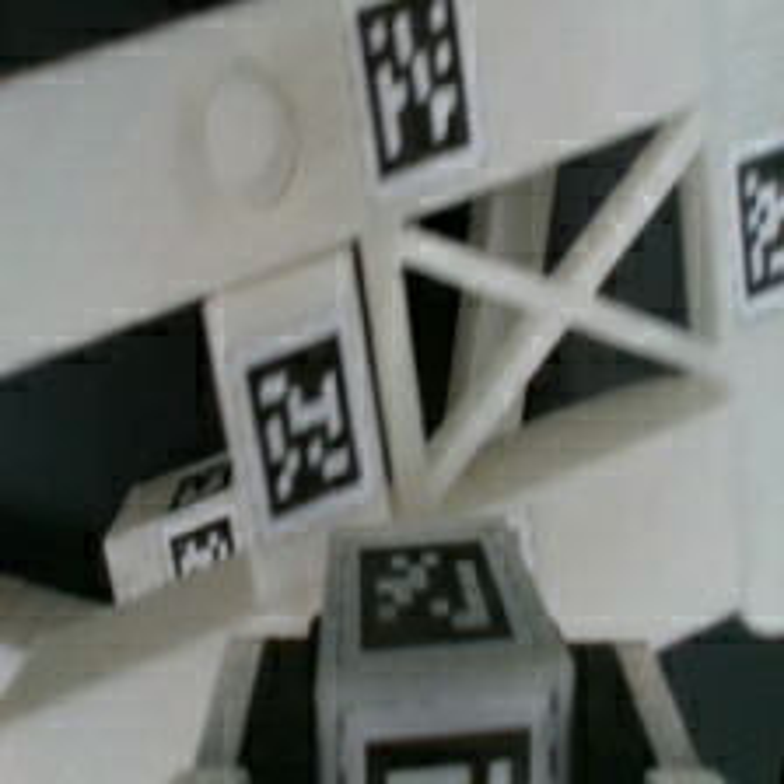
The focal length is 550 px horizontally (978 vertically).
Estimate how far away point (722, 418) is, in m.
0.129
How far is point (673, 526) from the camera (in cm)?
13.0
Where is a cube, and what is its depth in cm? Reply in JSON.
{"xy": [180, 523], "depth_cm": 18.4}
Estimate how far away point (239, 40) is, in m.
0.108
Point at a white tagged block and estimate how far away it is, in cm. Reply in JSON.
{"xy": [288, 351], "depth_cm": 11.4}
